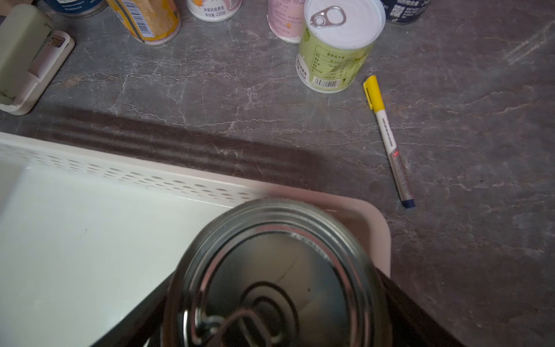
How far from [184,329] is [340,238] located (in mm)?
66

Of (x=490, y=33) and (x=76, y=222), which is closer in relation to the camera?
(x=76, y=222)

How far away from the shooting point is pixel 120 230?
0.611 feet

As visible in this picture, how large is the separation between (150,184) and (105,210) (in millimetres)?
61

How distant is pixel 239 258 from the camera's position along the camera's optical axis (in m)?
0.081

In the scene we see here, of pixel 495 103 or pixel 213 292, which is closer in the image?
pixel 213 292

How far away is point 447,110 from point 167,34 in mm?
344

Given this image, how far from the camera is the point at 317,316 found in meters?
0.075

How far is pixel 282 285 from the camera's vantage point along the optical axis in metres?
0.078

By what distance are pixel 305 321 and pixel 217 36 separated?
0.941 ft

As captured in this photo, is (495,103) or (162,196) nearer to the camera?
(162,196)

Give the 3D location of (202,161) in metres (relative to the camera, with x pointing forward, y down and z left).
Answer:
(0.206, -0.008, 0.075)

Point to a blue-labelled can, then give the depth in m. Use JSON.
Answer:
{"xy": [276, 270], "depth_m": 0.079}

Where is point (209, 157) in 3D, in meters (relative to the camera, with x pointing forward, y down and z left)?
(0.208, -0.013, 0.069)

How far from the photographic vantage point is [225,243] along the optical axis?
0.081 metres

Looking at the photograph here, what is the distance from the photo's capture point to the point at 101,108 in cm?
22.0

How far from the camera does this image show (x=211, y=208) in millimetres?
193

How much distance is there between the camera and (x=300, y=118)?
0.221 meters
